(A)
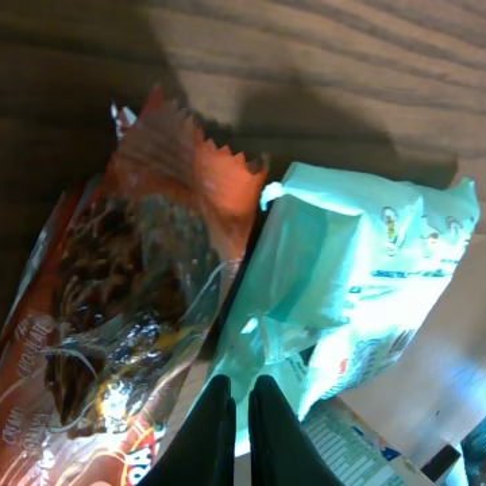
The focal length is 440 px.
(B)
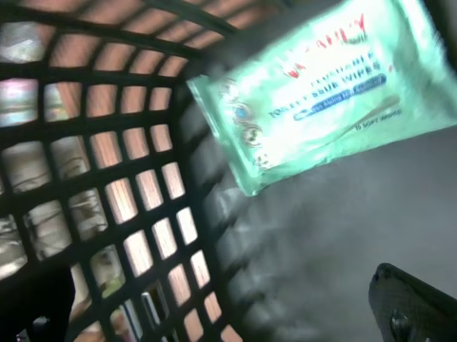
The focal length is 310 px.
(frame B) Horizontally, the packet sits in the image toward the right.
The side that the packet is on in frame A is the left.
